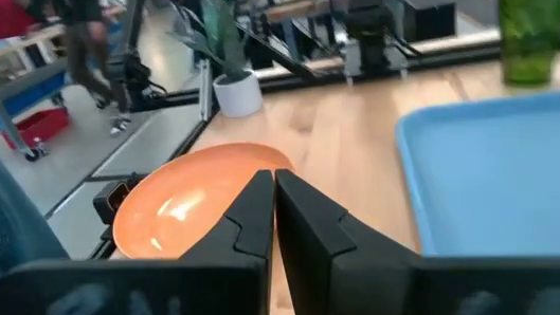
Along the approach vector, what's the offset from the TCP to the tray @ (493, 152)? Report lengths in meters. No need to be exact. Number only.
0.29
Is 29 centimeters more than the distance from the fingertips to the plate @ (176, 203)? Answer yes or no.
No.
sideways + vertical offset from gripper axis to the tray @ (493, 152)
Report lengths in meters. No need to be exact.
right: 0.30, then down: 0.12
